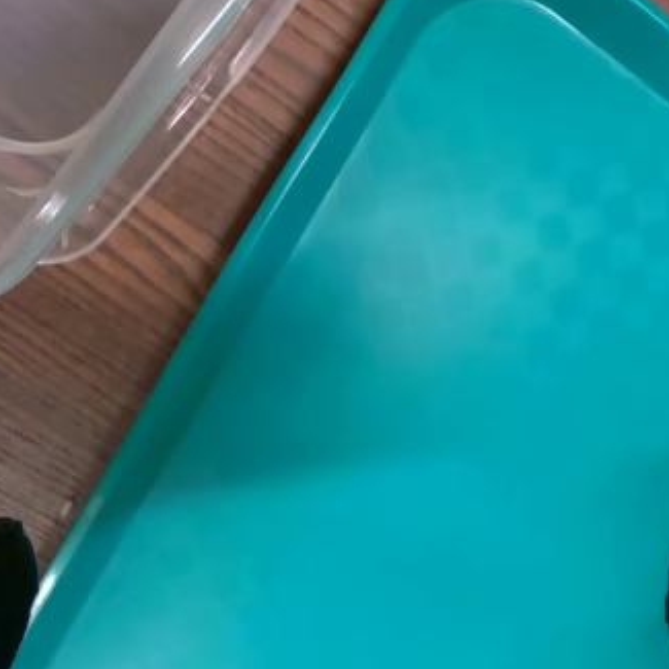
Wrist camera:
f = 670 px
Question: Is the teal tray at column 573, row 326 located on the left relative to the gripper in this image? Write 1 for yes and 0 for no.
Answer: 0

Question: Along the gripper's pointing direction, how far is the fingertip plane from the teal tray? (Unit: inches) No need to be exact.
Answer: Moving straight along its axis, the tool tip reaches the level of the teal tray after 6 in.

